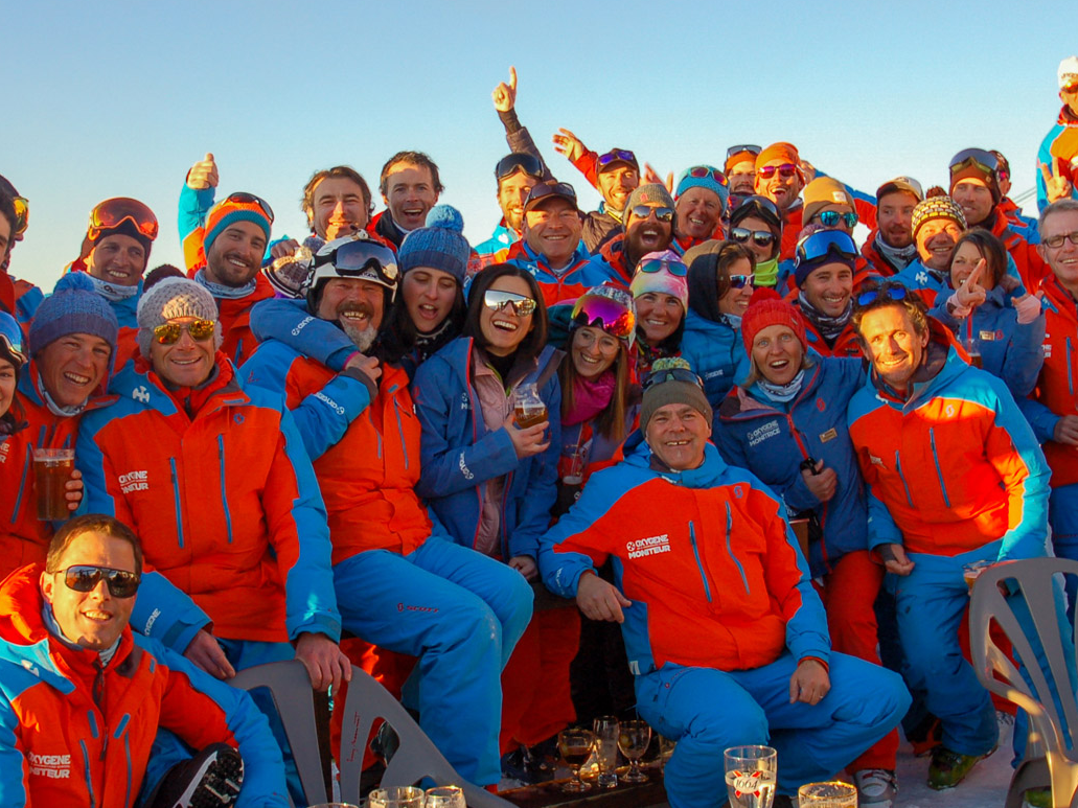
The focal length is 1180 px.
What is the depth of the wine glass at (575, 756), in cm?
502.3
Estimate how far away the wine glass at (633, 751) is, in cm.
486.7
